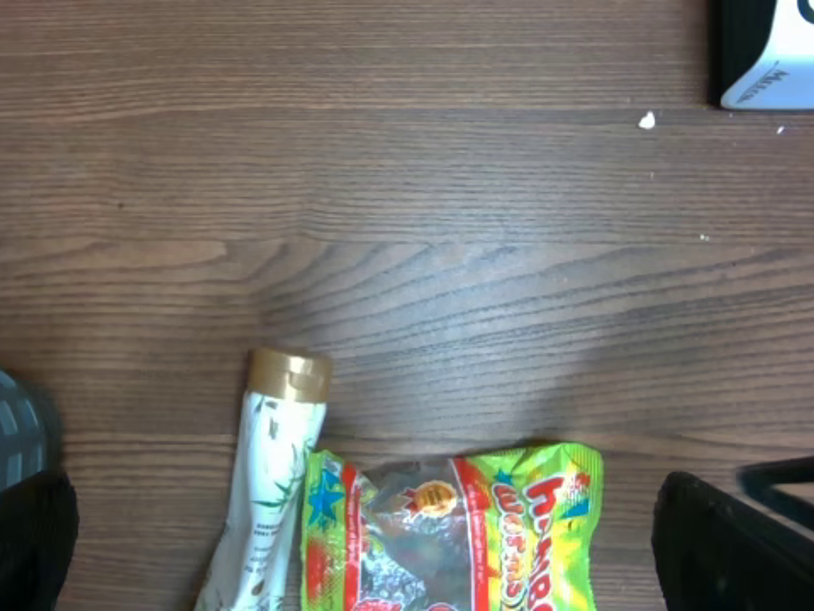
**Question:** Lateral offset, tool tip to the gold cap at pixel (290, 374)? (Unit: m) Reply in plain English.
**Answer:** Measured sideways from the fingers, the position of the gold cap at pixel (290, 374) is 0.037 meters to the left.

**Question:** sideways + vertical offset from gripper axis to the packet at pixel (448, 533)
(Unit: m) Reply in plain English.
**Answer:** The sideways and vertical offset from the gripper's axis to the packet at pixel (448, 533) is 0.050 meters to the right and 0.175 meters down.

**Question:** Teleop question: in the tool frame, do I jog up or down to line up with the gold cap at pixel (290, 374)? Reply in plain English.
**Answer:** For pointing at the gold cap at pixel (290, 374), the required vertical shift in the gripper's frame is down.

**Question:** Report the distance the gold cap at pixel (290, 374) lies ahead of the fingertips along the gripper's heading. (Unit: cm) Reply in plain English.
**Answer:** In the pointing direction, the distance still to close between the jaws and the gold cap at pixel (290, 374) is 18.5 centimeters.

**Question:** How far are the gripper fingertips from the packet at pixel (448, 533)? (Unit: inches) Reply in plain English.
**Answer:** The distance from the fingertips to the packet at pixel (448, 533) is 9.3 inches.

